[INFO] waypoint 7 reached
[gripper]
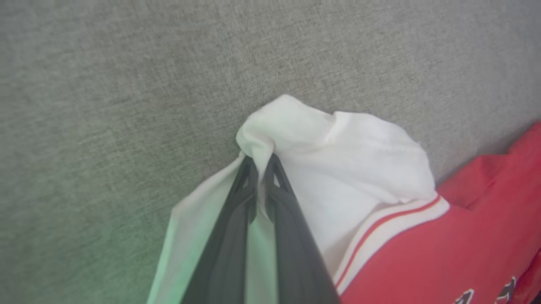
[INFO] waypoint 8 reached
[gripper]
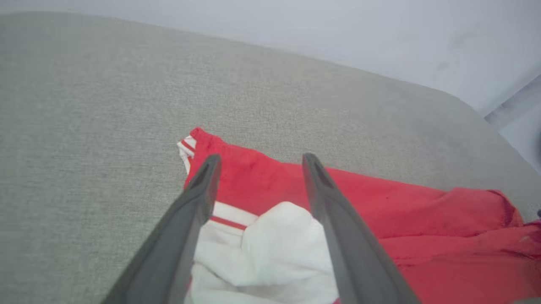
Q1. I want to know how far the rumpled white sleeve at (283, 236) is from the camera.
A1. about 0.16 m

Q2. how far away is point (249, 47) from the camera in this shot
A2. about 0.39 m

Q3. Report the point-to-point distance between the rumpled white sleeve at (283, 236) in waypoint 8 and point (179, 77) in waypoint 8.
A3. about 0.23 m

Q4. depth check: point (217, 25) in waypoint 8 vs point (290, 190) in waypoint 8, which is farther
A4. point (217, 25) in waypoint 8

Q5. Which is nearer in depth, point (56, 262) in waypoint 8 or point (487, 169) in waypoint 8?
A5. point (56, 262) in waypoint 8

